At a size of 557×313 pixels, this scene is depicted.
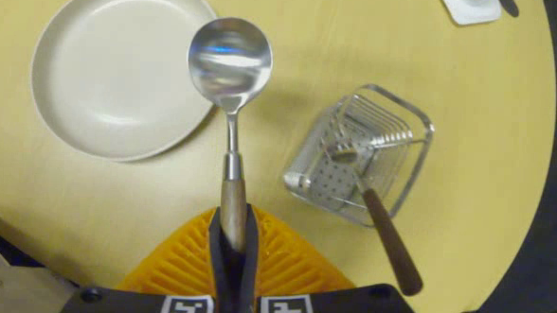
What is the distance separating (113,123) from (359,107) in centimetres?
25.4

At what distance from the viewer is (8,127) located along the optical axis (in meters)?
0.261

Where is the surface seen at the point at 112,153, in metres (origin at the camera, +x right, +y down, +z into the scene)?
(-0.154, 0.003, 0.262)

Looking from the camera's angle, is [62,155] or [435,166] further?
[435,166]

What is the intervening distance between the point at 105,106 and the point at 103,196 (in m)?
0.108

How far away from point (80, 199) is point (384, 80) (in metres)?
0.364

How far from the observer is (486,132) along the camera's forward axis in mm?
357

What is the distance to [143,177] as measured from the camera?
289 millimetres

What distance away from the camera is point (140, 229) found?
11.32 inches

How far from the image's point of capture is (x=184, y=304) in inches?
2.86

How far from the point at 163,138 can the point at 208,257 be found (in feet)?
0.641

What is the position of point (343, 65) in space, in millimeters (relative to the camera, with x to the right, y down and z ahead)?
(74, -112, 324)

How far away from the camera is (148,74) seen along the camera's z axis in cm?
28.7

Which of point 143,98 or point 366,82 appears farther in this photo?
point 366,82

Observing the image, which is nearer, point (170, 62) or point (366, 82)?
point (170, 62)

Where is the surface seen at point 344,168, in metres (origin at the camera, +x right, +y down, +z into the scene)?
(0.068, 0.016, 0.319)

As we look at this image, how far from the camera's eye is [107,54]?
278 mm

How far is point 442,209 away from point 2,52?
59.9 cm

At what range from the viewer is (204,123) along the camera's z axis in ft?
0.982

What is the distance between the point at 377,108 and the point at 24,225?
425mm

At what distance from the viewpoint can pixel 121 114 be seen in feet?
0.926
